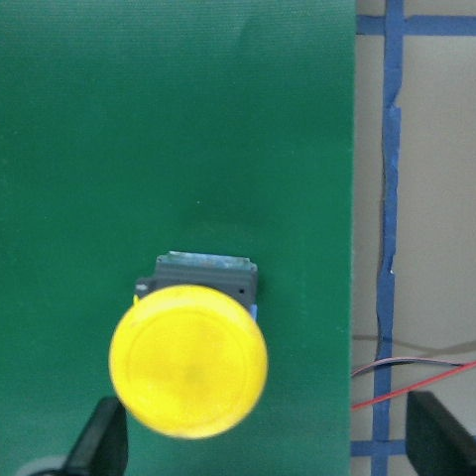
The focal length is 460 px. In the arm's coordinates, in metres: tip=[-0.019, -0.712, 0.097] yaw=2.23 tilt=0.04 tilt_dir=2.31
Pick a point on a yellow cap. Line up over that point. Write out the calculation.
Yellow cap: pixel (188, 362)
Where the gripper would land: (255, 374)
Gap right in the picture ≈ -0.023 m
Gap up in the picture ≈ 0.026 m
Picture right, in the arm's axes = (cos(yaw), sin(yaw)) = (cos(2.23), sin(2.23)) = (-0.612, 0.790)
Picture up, in the arm's axes = (-sin(yaw), cos(yaw)) = (-0.790, -0.612)
Move = gap right · picture right + gap up · picture up = -0.023 · (-0.612, 0.790) + 0.026 · (-0.790, -0.612) = (-0.006, -0.034) m
Goal = tip + move = (-0.019, -0.712) + (-0.006, -0.034) = (-0.025, -0.746) m
Distance to move = √((-0.006)² + (-0.034)²) = 0.035 m
Lined up before the move (within 0.02 m)? 0.035 ≥ 0.02, so no
